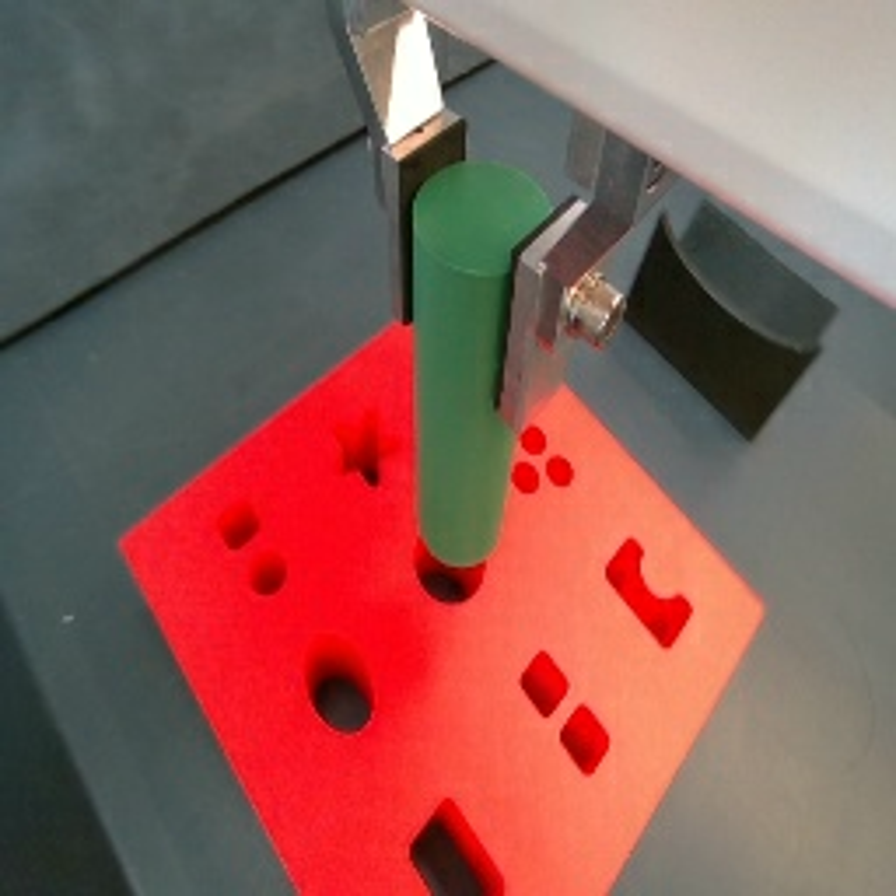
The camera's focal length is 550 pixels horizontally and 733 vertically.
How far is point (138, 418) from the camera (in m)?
0.34
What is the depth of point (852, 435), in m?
0.40
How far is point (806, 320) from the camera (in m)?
0.41
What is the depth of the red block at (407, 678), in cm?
24.4
